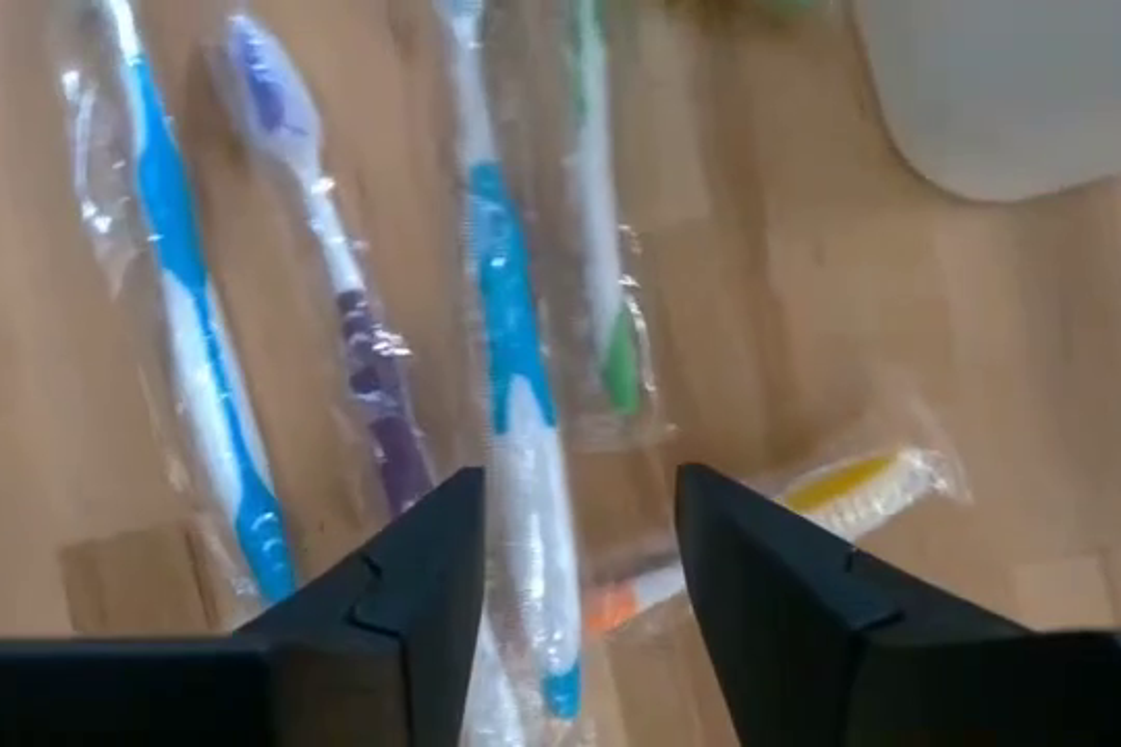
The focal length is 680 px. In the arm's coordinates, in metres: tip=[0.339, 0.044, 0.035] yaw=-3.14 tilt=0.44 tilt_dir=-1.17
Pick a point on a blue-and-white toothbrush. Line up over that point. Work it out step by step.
Blue-and-white toothbrush: pixel (513, 395)
Spot straight below the gripper: (609, 464)
Error right in the image ≈ -0.019 m
Error up in the image ≈ 0.016 m
Image right, in the arm's axes = (cos(yaw), sin(yaw)) = (cos(-3.14), sin(-3.14)) = (-1.000, -0.002)
Image up, in the arm's axes = (-sin(yaw), cos(yaw)) = (0.002, -1.000)
Move = error right · image right + error up · image up = -0.019 · (-1.000, -0.002) + 0.016 · (0.002, -1.000) = (0.019, -0.016) m
Goal = tip + move = (0.339, 0.044) + (0.019, -0.016) = (0.358, 0.028) m
Distance to move = √(0.019² + (-0.016)²) = 0.025 m
Lined up before the move (within 0.02 m)? 0.025 ≥ 0.02, so no
